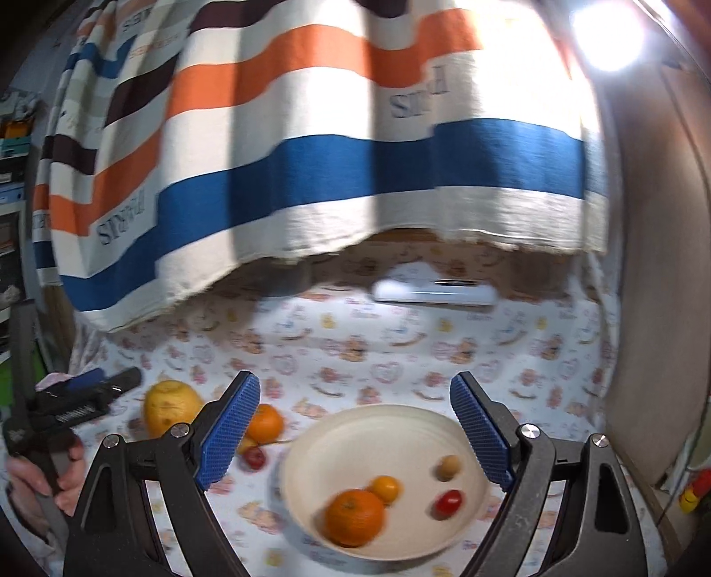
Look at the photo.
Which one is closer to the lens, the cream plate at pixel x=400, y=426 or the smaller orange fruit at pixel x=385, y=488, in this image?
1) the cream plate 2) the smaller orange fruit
2
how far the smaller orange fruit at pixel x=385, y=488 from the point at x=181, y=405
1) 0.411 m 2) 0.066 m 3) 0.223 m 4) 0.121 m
3
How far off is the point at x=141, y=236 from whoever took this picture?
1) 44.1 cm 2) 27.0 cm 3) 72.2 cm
2
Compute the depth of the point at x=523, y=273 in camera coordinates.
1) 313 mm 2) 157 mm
1
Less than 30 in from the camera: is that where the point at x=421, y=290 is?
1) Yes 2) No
1
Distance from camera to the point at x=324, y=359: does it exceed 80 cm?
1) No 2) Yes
1
